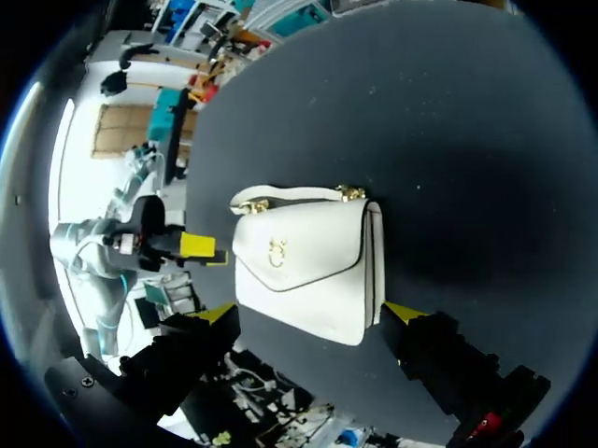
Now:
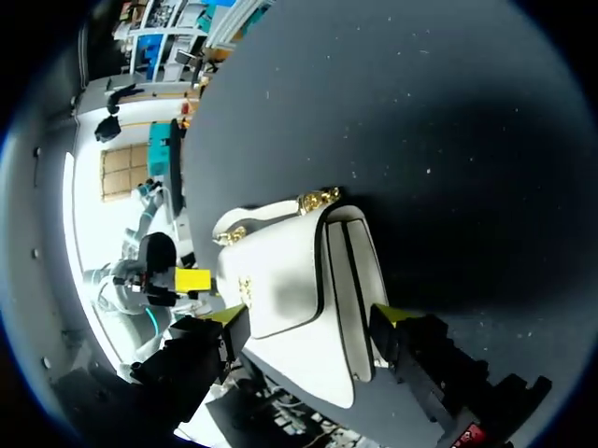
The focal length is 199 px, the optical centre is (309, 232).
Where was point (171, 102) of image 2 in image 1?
[181, 70]
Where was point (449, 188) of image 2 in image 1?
[434, 200]
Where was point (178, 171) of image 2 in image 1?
[178, 141]
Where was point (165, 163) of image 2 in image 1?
[166, 130]
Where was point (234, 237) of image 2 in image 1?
[258, 207]
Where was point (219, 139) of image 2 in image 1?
[247, 121]
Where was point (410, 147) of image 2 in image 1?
[415, 171]
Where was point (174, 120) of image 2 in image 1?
[185, 90]
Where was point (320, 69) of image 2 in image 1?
[364, 97]
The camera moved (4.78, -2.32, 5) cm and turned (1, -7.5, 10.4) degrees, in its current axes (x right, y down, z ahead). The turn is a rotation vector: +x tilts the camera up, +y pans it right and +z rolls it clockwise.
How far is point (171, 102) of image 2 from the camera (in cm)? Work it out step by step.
In image 1: (181, 70)
Lens distortion: too large to triangulate
Depth ≈ 208.9 cm
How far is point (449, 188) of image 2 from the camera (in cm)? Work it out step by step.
In image 1: (434, 200)
Lens distortion: too large to triangulate
Depth ≈ 8.6 cm
